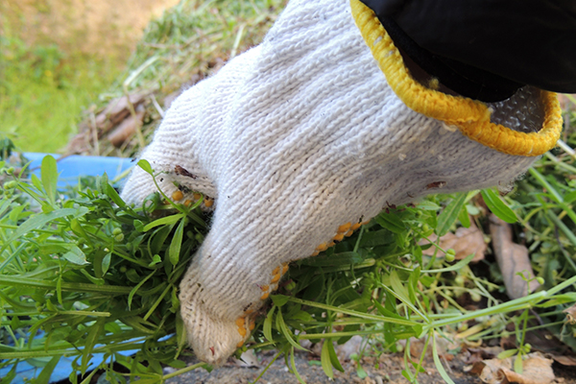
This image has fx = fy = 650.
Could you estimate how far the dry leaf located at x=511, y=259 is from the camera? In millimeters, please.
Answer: 473 millimeters
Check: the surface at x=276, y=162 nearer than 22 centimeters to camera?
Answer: no
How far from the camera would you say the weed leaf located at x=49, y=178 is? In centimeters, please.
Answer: 33.0 centimeters
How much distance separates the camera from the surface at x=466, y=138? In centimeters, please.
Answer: 27.5 centimeters
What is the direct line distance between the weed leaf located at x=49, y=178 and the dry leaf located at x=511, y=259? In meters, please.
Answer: 0.322 meters
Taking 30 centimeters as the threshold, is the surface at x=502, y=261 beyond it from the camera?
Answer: yes
